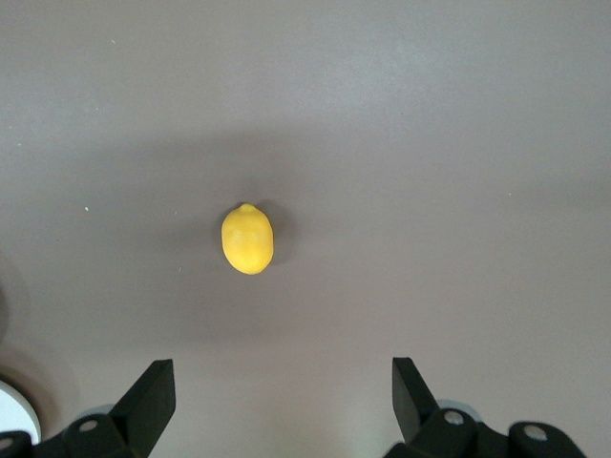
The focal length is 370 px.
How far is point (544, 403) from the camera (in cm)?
60.2
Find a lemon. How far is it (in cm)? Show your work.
Pixel: (246, 234)
Opposite edges: (245, 203), (249, 274)
Size in the image = √((249 - 245)² + (274 - 203)²) = 71 px
Physical size ≈ 8.9 cm
Distance = focal length × physical size / size in the image = 370 × 8.9 / 71 = 46.4 cm
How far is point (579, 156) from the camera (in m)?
0.474
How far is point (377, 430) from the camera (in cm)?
62.0
